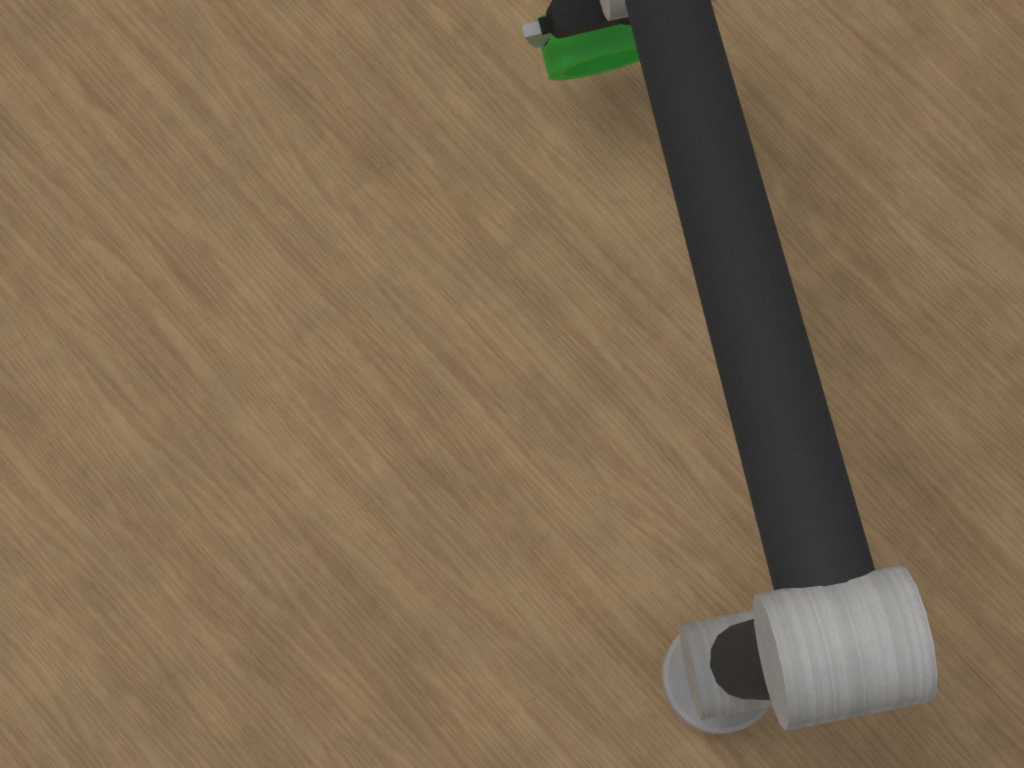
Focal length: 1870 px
From the viewpoint of this photo, the point at (x=584, y=19) is 145cm away.
Out of the point at (x=599, y=509) and the point at (x=769, y=598), closest to the camera is the point at (x=769, y=598).
In camera coordinates, the point at (x=842, y=666) has a depth of 99cm.
